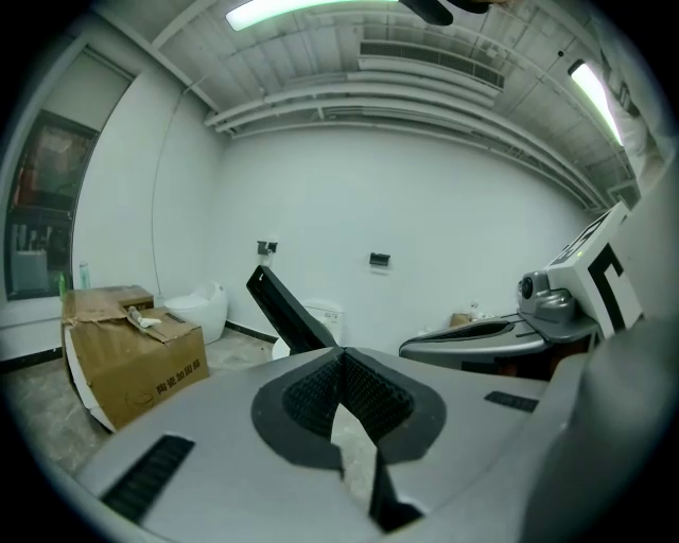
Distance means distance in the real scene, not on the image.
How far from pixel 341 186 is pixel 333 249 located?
2.067 ft

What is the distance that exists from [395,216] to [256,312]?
5.712 feet

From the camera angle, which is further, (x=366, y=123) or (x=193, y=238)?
(x=193, y=238)

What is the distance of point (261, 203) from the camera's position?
5.096 ft

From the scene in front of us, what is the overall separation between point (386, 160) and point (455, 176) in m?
0.739

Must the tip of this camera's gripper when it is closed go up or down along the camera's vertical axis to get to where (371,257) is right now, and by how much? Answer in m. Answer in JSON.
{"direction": "up", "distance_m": 0.164}

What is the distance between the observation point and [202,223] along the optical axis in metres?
1.573

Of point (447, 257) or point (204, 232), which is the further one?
point (204, 232)

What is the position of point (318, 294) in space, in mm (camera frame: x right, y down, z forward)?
(-226, 240, 1516)

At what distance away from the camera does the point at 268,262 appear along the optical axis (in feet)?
5.115

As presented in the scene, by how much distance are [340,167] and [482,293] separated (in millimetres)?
1929

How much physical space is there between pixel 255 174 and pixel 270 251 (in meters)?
0.970

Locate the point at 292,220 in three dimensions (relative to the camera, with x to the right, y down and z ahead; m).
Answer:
(-0.498, -0.492, 1.518)

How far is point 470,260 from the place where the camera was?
4.365 feet

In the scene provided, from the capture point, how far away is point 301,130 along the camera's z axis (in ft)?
4.837

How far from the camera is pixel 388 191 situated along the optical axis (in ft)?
4.598

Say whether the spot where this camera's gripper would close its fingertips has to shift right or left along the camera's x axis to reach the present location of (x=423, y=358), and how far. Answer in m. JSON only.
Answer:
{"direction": "right", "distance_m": 0.044}

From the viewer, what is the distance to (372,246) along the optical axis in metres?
1.440

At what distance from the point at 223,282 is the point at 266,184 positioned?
1.246 m

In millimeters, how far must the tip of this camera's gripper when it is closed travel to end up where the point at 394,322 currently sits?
1490

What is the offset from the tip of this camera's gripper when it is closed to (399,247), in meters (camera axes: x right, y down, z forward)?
(0.515, -0.253, 1.303)

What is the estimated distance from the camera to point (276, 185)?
152.7 cm

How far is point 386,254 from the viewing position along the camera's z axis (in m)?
1.429

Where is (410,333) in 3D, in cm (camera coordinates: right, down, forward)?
(65.7, 62.5, 142.7)
